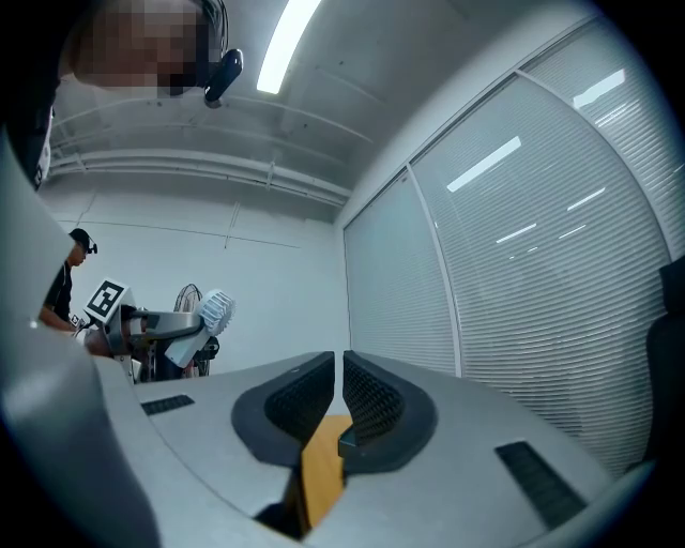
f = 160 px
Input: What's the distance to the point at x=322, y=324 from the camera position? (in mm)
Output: It's about 1764 mm away.
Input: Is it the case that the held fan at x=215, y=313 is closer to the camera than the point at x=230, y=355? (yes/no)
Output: yes
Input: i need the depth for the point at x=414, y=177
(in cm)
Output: I'd say 108.5 cm.
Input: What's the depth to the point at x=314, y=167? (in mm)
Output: The point at x=314, y=167 sits about 2334 mm away.
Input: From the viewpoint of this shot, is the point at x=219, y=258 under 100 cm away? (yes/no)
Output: no
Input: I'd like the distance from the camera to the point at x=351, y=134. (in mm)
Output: Somewhere near 1901 mm.
